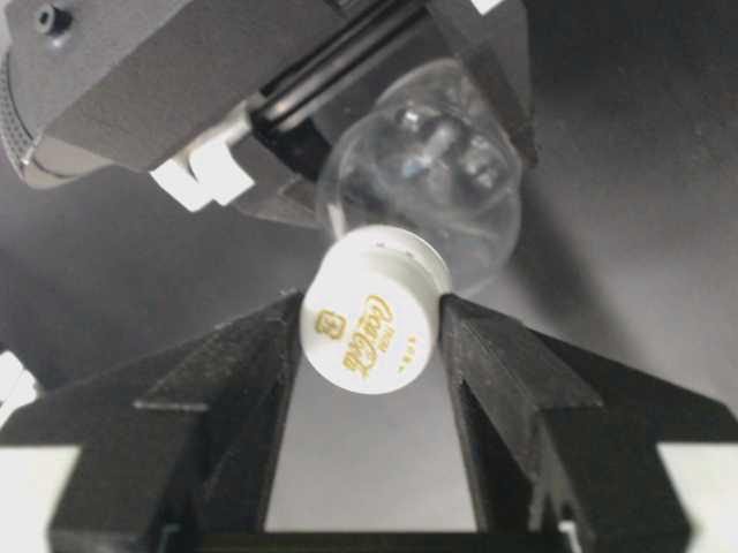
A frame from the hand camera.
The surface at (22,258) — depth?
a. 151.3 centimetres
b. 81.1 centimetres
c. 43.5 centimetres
c. 43.5 centimetres
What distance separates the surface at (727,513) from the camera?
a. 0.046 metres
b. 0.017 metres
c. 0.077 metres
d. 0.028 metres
c. 0.077 metres
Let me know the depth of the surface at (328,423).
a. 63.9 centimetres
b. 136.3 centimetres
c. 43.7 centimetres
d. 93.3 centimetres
c. 43.7 centimetres
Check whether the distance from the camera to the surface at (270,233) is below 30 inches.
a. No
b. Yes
b. Yes
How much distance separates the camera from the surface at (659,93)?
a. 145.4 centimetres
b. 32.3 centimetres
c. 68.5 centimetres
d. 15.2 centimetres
b. 32.3 centimetres
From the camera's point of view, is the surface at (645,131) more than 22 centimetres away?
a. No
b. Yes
b. Yes
